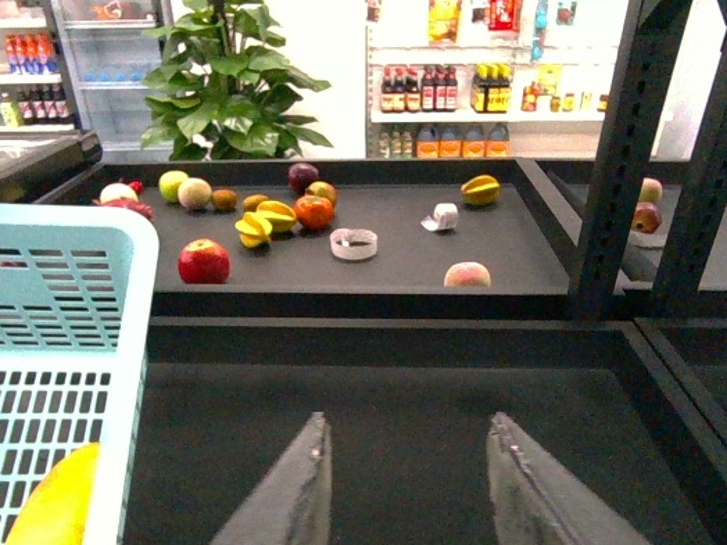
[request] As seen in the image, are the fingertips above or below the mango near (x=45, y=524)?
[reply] above
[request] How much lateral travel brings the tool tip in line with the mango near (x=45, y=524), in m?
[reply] 0.241 left
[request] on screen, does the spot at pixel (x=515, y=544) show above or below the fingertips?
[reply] below
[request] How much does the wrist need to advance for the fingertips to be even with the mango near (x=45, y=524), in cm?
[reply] 19.7
